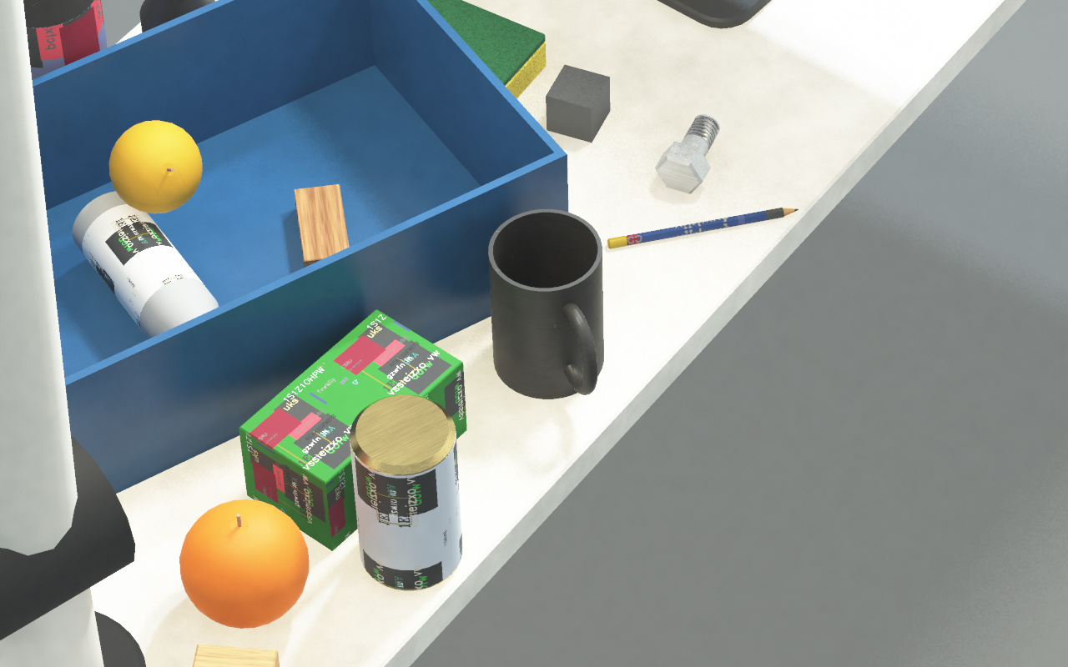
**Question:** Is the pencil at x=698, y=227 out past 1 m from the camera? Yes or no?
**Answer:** Yes

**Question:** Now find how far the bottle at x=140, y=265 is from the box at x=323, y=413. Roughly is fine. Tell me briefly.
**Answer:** roughly 0.2 m

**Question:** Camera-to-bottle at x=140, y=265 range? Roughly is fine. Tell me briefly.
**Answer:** The camera is 2.6 m from the bottle at x=140, y=265.

